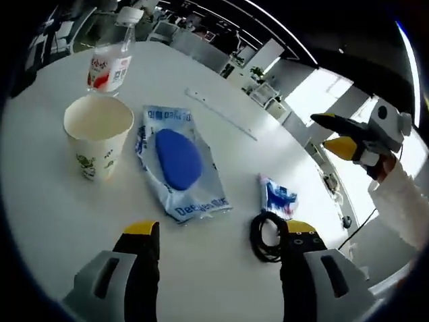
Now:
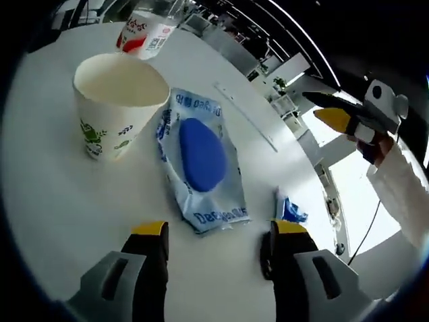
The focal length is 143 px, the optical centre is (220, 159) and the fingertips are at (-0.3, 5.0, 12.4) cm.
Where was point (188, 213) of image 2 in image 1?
[170, 209]
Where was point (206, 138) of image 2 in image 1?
[179, 143]
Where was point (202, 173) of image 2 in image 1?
[180, 175]
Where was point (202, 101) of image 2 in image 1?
[171, 112]
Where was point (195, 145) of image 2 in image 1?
[170, 152]
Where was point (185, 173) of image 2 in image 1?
[165, 177]
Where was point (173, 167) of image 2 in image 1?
[153, 174]
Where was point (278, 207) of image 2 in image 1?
[263, 192]
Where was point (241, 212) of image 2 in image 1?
[220, 202]
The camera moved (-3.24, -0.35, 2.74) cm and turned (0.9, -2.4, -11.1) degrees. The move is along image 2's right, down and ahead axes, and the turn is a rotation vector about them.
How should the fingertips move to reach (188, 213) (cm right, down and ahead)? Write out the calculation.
Match in image 1: (170, 209)
Lens distortion: too large to triangulate
Depth ≈ 13.3 cm
Right of the camera ≈ -3.2 cm
Down from the camera ≈ 5.4 cm
From the fingertips = (right, down, depth) - fingertips = (-3.2, 5.4, 13.3) - (-0.3, 5.0, 12.4) = (-2.9, 0.4, 0.9) cm
Between the fingers? maybe
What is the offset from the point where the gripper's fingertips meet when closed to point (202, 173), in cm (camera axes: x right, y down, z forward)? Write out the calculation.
Match in image 1: (180, 175)
Lens distortion: too large to triangulate
Depth ≈ 17.7 cm
Right of the camera = (x - centre x) * depth / focal length = (202 - 220) * 17.7 / 143 = -2.2 cm
Down from the camera = (y - centre y) * depth / focal length = (173 - 159) * 17.7 / 143 = 1.7 cm
From the fingertips = (right, down, depth) - fingertips = (-2.2, 1.7, 17.7) - (-0.3, 5.0, 12.4) = (-1.9, -3.3, 5.3) cm
Between the fingers? no
